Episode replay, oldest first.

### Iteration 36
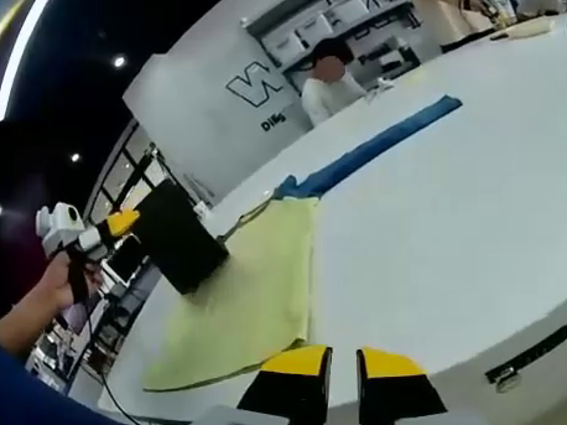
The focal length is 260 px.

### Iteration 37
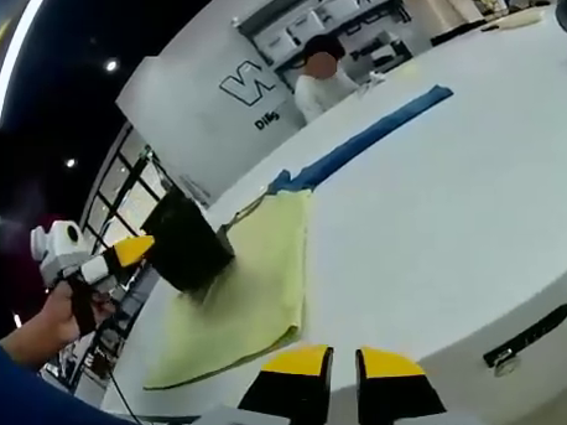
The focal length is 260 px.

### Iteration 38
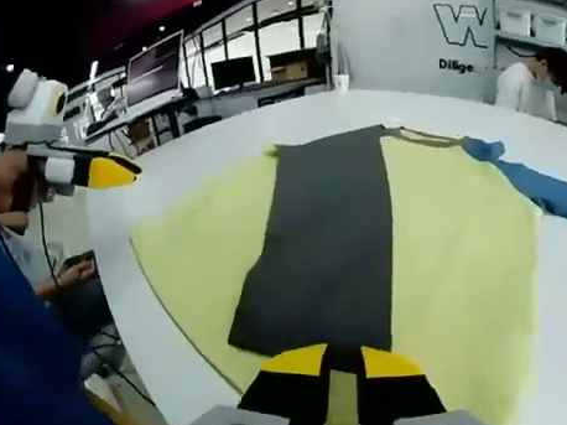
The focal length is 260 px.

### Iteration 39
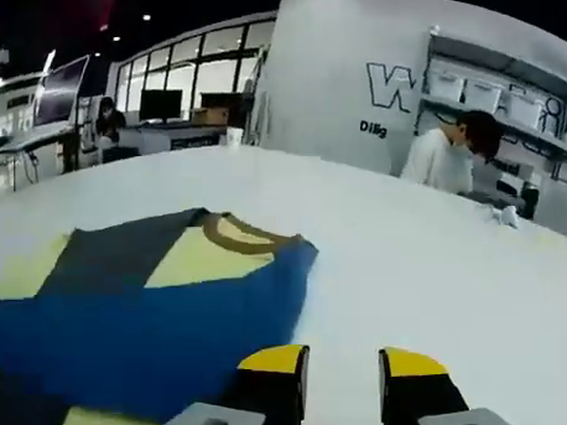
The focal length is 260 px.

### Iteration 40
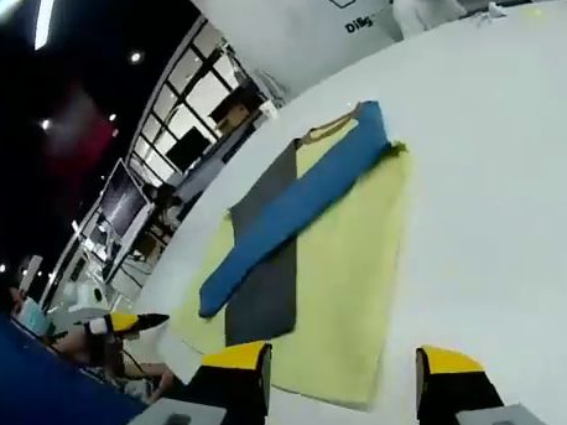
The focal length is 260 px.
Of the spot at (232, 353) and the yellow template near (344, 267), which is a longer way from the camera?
the yellow template near (344, 267)

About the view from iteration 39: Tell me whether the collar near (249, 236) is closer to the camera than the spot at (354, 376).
no

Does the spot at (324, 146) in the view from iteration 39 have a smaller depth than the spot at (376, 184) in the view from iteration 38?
no

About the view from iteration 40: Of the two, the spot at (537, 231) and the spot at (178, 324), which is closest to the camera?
the spot at (537, 231)

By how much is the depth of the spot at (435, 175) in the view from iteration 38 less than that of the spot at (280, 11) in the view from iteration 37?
1901 mm

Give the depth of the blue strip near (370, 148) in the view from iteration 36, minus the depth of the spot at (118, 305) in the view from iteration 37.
-2320 mm

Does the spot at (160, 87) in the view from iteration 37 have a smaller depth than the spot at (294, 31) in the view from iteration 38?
yes

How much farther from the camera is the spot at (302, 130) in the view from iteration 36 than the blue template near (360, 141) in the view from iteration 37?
2441 mm

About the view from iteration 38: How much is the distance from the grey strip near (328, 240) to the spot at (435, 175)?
170 mm

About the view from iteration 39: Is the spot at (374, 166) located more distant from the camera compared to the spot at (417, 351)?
yes

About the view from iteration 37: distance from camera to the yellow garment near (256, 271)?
332 mm

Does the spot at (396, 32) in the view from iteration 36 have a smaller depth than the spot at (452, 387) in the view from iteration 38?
no

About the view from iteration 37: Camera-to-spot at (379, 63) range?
2038 mm

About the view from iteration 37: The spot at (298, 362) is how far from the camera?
84 mm

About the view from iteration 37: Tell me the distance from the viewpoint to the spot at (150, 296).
918 mm

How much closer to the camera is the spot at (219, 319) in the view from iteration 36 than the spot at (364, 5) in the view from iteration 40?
1338 mm

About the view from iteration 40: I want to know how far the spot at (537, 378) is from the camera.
61 mm

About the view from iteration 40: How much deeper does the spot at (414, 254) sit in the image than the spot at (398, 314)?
33 mm

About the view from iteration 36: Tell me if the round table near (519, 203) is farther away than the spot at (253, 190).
no

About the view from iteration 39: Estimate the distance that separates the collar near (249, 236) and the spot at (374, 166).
2446 mm

